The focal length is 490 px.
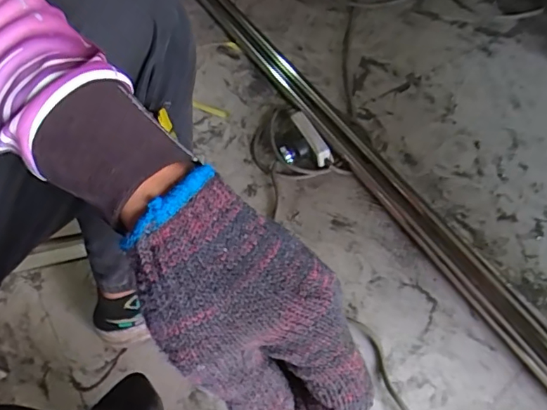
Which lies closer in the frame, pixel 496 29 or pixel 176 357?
pixel 176 357

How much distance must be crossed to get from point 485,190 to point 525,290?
0.178 m

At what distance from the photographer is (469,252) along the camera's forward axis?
74.7cm

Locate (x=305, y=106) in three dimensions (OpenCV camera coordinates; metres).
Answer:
(0.060, -0.185, 0.923)

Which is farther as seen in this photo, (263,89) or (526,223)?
(263,89)

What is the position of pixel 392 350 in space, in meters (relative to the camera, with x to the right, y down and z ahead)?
(0.164, 0.200, 0.676)

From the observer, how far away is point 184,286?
0.687ft

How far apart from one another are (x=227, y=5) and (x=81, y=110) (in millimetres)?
965

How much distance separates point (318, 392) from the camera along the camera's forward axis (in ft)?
0.721

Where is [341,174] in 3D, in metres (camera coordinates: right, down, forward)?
(0.116, -0.052, 0.842)

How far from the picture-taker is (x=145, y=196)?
218 mm

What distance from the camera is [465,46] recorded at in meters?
1.002

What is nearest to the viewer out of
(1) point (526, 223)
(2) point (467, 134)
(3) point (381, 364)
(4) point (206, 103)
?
(3) point (381, 364)

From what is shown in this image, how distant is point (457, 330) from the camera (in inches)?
27.17

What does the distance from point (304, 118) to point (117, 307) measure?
1.488ft

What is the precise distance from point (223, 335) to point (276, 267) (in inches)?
1.47

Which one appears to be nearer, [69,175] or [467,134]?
[69,175]

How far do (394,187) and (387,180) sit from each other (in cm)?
1.9

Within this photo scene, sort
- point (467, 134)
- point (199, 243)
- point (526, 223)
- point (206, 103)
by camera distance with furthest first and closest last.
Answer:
point (206, 103) → point (467, 134) → point (526, 223) → point (199, 243)

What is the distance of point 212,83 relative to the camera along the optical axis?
99.4cm

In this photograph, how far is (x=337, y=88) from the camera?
3.081ft

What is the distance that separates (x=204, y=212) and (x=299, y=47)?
2.890 ft

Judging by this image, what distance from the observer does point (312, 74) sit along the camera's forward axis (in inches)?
38.04
